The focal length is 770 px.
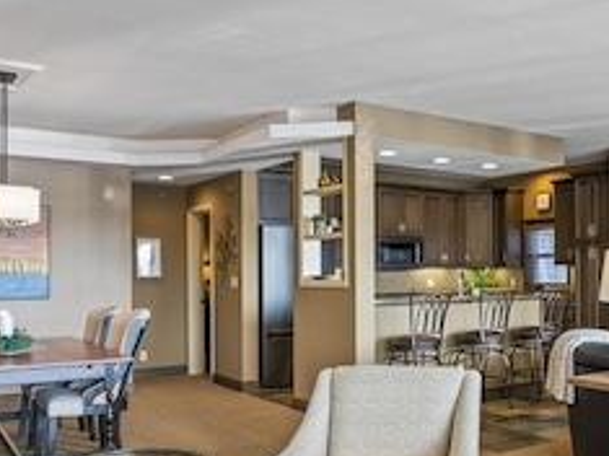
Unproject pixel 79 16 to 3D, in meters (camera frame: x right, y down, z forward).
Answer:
(-1.04, -1.02, 4.20)

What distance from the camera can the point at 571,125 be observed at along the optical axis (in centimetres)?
654

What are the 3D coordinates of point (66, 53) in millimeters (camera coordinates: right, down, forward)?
(-1287, -983, 4892)

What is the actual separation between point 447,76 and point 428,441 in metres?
2.90

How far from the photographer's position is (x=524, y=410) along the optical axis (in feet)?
20.7

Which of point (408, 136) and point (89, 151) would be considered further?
point (89, 151)

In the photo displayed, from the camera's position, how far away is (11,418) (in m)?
6.98

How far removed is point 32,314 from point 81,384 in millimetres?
2305

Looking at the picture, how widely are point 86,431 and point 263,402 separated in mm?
1620

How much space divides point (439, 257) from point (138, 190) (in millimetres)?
3559

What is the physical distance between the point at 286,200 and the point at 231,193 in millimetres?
570

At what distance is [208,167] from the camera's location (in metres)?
8.05

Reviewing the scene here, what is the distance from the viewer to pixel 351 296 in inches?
232

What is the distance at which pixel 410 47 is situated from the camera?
4426 mm

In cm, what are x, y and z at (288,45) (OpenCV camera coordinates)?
(-5, -102, 450)

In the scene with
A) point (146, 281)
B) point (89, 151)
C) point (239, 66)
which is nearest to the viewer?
point (239, 66)

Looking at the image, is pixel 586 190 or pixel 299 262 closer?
pixel 299 262

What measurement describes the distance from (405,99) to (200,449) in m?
2.89

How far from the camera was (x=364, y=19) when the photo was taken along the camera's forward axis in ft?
13.0

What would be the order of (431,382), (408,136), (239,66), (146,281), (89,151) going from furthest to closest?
(146,281), (89,151), (408,136), (239,66), (431,382)

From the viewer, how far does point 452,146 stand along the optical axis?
644 cm

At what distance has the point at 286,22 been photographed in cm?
410

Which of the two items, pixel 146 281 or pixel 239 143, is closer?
pixel 239 143
